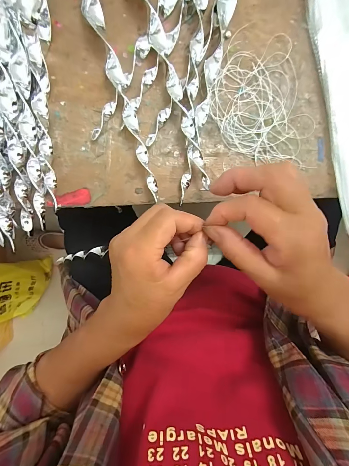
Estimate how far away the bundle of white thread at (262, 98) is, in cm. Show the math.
Edge pixels: (273, 35), (273, 161)
Actual span ≈ 14.9 cm
Span in pixels = 161 - 35 = 126 px
Focal length ≈ 240 px
Distance from the camera = focal length * actual span / span in pixels = 240 * 14.9 / 126 = 28.4 cm
